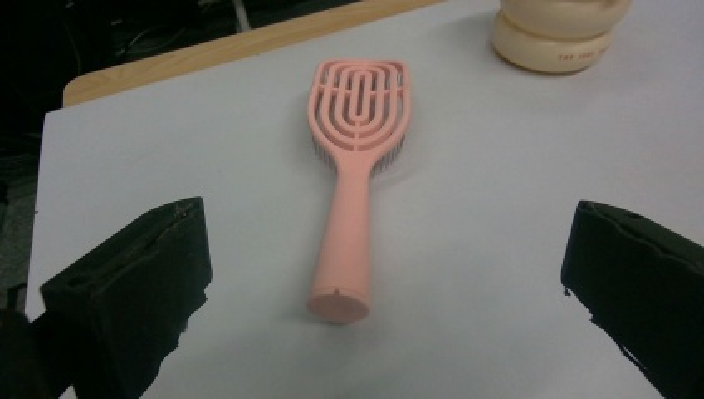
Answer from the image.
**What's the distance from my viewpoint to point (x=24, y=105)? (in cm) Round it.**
About 103 cm.

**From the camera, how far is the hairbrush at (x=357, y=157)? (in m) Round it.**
0.23 m.

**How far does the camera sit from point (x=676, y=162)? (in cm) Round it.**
About 25 cm.

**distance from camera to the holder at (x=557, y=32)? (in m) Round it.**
Somewhere near 0.29 m.

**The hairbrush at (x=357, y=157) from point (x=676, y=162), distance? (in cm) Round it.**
Estimated: 22 cm.

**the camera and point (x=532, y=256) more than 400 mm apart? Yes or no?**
no

